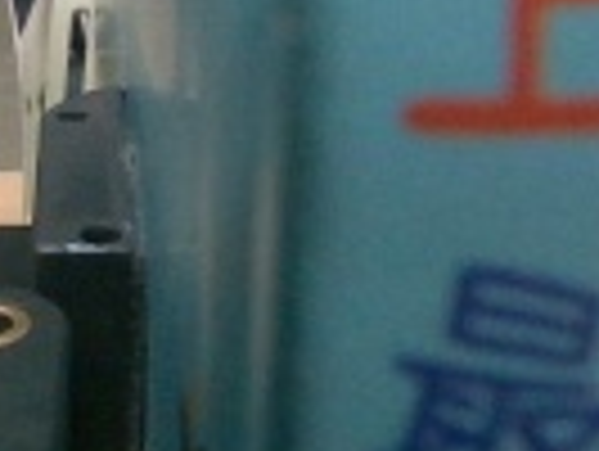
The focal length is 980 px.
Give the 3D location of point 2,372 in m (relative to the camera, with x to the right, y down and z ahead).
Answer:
(-0.021, 0.011, 0.069)

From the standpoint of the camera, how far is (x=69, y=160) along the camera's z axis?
0.324 ft

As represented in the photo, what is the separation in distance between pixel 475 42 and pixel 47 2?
288 mm

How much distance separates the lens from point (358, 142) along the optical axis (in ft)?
0.134

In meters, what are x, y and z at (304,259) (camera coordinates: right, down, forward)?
(0.000, 0.001, 0.042)

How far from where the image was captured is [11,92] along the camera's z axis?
219 millimetres

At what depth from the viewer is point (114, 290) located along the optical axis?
85 mm

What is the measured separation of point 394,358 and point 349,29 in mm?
14

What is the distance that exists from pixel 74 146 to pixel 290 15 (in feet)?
0.218

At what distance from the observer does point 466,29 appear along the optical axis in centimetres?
4.0

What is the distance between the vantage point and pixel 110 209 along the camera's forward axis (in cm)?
9.1

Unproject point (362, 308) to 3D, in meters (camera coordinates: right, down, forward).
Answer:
(0.002, 0.003, 0.043)

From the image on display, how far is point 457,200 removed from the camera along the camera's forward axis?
4.2 centimetres

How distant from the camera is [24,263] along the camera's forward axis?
0.295 feet

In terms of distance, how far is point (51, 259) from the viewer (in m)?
0.083
